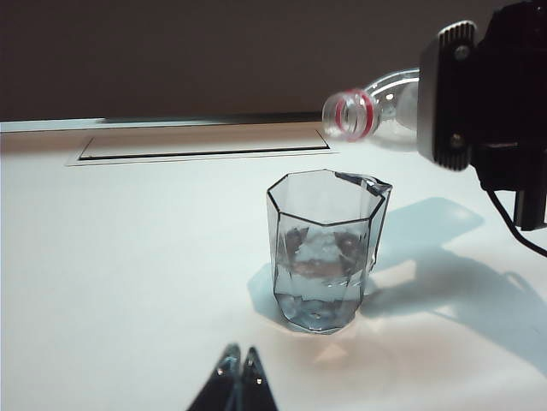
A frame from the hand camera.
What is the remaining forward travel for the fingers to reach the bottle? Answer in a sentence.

Measured along the approach axis, the fingertips are short of the bottle by 20.7 cm.

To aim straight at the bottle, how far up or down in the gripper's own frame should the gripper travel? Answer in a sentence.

Looking through the wrist camera, the vertical separation between the gripper's forward line and the bottle is 0.5 cm up.

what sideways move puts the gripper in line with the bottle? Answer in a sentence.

Measured sideways from the fingers, the position of the bottle is 7.7 cm right.

